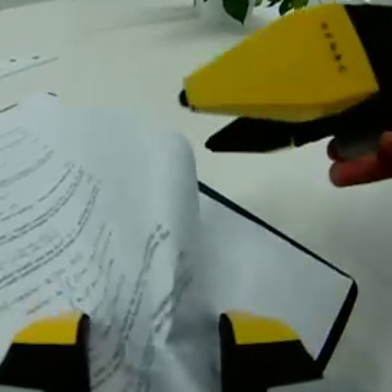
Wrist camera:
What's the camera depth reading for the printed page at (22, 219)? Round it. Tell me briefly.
Around 6 inches.

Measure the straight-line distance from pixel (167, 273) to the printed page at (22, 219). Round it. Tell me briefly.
roughly 3 inches

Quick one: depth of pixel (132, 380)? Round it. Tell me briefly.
It's roughly 4 inches from the lens.

